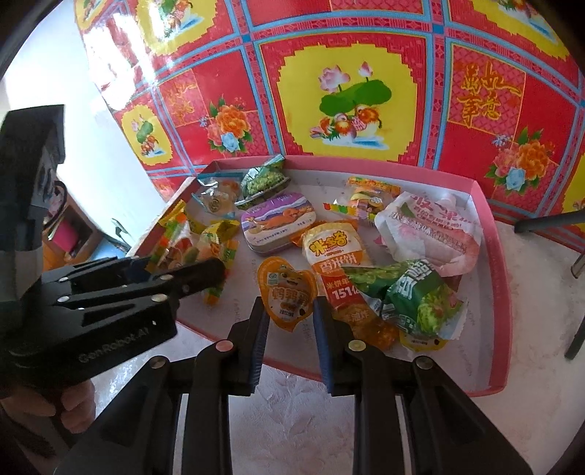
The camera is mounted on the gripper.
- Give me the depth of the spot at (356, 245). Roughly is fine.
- about 6 inches
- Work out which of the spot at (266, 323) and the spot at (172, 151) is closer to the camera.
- the spot at (266, 323)
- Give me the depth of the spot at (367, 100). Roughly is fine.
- about 6 inches
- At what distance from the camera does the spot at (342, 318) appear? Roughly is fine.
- about 5 inches
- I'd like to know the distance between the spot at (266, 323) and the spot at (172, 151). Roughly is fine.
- about 11 inches
